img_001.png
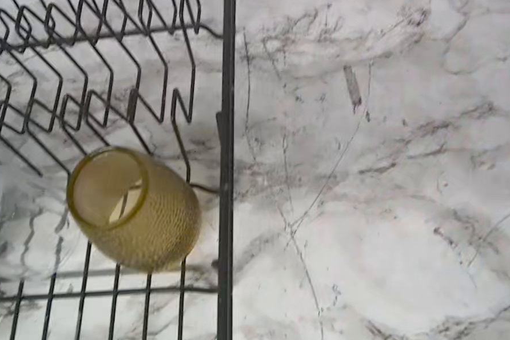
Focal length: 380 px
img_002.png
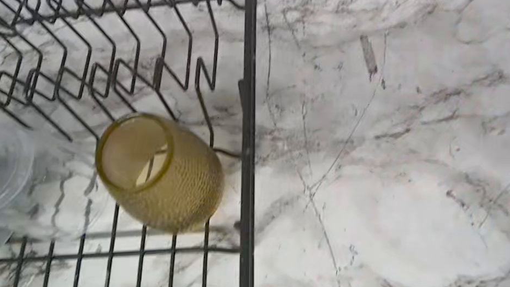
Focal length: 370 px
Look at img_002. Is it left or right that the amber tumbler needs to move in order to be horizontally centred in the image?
right
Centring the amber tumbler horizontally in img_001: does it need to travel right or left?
right
